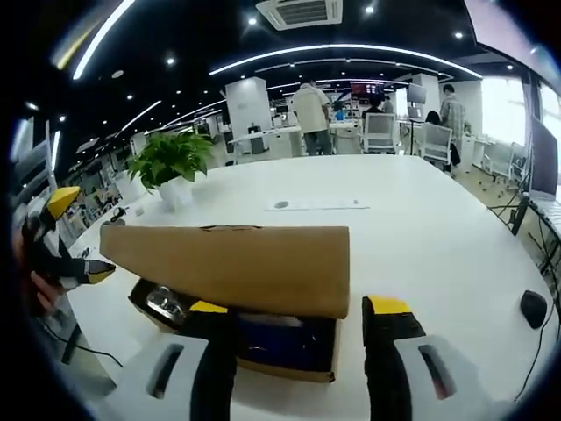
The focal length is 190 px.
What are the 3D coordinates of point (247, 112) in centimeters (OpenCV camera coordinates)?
(-134.4, -289.2, 454.7)

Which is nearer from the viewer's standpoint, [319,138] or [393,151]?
[393,151]

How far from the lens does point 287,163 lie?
36.89 inches

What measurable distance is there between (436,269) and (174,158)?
0.81m

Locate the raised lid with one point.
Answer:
[236, 267]

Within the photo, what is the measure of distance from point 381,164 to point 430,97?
5.49 metres

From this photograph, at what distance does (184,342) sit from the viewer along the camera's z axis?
4.9cm

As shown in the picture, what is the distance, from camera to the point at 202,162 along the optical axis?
0.66m

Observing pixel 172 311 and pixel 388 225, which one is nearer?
pixel 172 311

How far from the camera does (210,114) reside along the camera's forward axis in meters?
4.83

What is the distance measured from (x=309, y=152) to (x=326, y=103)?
82.0 centimetres

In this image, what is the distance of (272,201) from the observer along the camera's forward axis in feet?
1.85

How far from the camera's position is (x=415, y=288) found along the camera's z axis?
0.749 ft

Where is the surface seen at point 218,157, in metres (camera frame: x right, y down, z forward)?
(-2.237, -1.676, 4.907)

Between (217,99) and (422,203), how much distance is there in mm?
6175

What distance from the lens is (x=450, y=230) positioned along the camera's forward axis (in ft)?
1.04

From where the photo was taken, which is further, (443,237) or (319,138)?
(319,138)

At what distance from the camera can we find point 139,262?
0.11 metres

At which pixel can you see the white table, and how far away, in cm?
(420, 238), 32.4 cm
